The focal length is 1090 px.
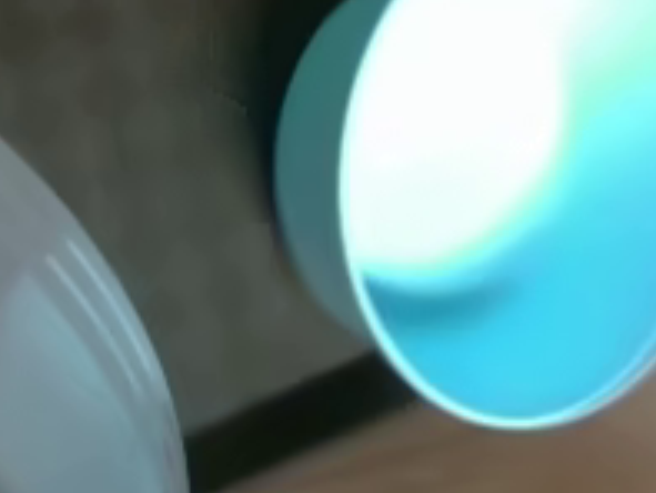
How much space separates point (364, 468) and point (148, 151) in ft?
0.358

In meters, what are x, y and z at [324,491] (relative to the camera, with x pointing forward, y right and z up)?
(0.293, -0.002, -0.064)

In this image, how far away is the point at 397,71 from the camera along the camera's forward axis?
0.281m

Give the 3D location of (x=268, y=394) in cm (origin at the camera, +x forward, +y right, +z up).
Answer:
(27.8, -1.6, -3.7)

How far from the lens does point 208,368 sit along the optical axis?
0.266 m

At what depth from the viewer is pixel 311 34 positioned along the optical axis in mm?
270

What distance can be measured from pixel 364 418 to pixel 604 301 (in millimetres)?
69

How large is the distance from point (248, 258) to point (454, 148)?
0.068m

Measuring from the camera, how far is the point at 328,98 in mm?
236

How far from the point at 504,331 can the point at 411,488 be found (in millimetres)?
54

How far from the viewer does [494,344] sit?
0.940 ft

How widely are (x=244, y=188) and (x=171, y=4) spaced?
0.158 ft

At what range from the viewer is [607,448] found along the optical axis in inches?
13.98

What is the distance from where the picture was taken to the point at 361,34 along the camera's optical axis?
0.230 m

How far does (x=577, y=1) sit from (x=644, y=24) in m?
0.017

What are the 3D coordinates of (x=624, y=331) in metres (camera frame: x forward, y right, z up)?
(0.286, 0.073, -0.021)

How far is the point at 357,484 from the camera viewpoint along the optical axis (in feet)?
0.982

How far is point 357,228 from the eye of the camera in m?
0.283
